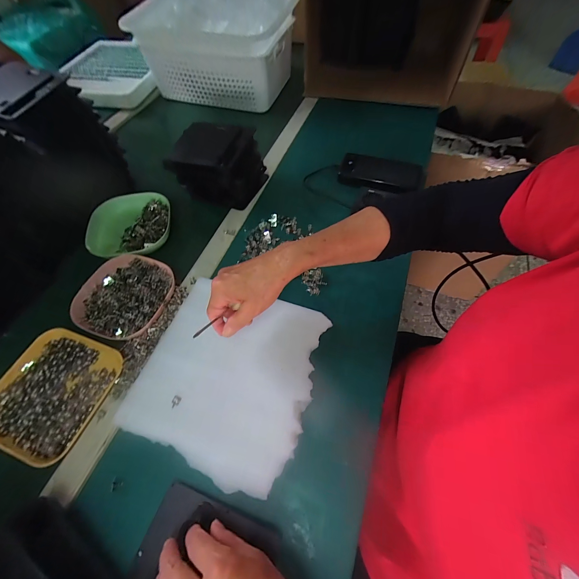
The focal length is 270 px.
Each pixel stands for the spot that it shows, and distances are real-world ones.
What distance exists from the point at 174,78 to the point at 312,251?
69.7cm

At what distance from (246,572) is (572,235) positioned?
358 millimetres

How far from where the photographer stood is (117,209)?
52.6cm

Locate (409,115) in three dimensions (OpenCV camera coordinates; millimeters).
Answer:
(306, -441, 698)

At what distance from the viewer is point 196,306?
0.42 meters

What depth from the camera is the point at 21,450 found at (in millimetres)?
327

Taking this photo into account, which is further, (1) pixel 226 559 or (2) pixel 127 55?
(2) pixel 127 55

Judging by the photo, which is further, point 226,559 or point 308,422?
point 308,422

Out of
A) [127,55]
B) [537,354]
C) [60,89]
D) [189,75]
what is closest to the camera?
[537,354]

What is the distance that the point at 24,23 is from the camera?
1.31 metres

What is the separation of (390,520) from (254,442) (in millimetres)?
180

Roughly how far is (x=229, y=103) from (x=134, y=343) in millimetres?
649

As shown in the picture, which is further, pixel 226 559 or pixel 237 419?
pixel 237 419

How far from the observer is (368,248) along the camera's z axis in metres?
0.32

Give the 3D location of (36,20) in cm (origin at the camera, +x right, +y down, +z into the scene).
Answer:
(-124.5, -132.0, 135.0)

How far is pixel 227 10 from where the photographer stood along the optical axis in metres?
0.64

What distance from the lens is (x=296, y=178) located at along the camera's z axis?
61.8 cm

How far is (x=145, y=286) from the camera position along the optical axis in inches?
16.92

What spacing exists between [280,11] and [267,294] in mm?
792

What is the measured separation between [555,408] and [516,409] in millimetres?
24

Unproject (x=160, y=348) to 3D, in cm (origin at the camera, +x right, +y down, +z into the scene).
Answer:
(-18.1, 8.3, 38.5)

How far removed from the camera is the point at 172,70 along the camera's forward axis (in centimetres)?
67.5

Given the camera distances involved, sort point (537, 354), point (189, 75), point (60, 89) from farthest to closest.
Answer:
1. point (189, 75)
2. point (60, 89)
3. point (537, 354)
